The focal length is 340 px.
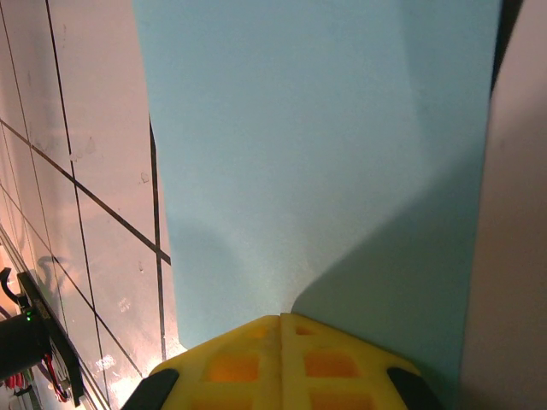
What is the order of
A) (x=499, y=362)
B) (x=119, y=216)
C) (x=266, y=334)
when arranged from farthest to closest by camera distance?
1. (x=119, y=216)
2. (x=266, y=334)
3. (x=499, y=362)

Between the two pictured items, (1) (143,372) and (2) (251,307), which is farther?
(1) (143,372)

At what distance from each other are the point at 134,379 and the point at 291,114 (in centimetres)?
21.1

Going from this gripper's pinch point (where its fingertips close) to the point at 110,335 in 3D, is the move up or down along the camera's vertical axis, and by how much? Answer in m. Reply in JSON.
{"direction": "down", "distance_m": 0.052}

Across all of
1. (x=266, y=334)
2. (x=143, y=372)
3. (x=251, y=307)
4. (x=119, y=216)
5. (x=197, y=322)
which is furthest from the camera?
(x=143, y=372)

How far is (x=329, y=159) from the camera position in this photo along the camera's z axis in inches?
2.81

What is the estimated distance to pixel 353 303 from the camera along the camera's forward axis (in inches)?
2.99

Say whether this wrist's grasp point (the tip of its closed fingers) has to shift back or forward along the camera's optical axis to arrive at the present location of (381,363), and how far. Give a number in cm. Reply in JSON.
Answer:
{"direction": "back", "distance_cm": 2.9}

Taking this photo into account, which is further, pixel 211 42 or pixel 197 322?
pixel 197 322

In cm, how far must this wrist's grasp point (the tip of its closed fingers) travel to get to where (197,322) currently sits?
5.1

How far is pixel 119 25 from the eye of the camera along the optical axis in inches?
4.73

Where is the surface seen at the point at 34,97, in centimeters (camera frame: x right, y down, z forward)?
(-15.8, -7.3, 22.1)

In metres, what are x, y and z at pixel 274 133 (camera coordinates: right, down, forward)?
(0.000, -0.018, 0.080)

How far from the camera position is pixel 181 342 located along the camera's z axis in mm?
147

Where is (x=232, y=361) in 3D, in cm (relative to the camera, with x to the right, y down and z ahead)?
(-0.9, 3.3, 7.2)

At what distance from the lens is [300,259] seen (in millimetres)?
84

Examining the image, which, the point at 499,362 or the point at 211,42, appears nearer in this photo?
the point at 499,362

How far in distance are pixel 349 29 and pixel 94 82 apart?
12.8cm

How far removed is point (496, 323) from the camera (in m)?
0.056

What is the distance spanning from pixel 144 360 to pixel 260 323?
0.458 feet

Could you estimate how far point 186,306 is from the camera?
13.4 centimetres

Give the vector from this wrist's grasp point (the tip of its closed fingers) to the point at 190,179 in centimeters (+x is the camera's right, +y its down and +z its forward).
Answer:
(-2.9, -4.4, 1.8)

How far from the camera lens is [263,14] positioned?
0.074m

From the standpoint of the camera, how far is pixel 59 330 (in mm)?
370

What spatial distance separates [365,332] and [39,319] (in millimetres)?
441

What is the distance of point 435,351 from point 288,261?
0.038m

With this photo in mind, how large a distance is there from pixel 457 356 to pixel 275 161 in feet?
0.182
